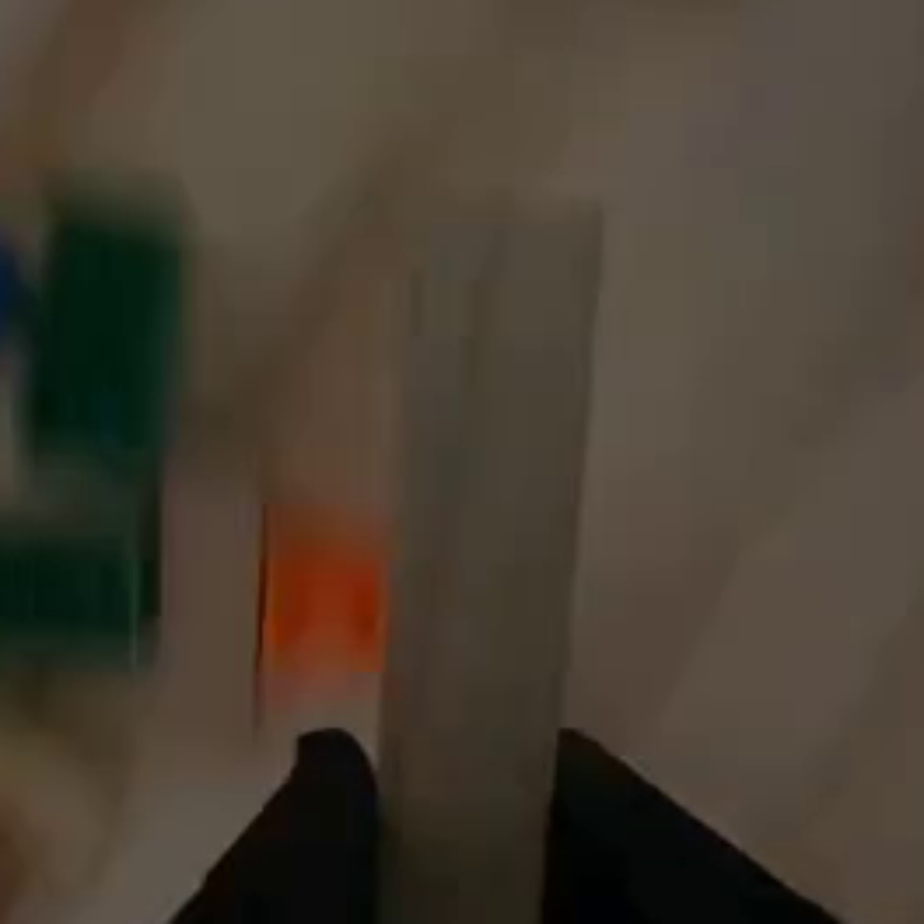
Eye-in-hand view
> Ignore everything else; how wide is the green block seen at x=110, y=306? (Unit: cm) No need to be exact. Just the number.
3
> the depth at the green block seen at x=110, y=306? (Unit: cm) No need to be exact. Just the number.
26
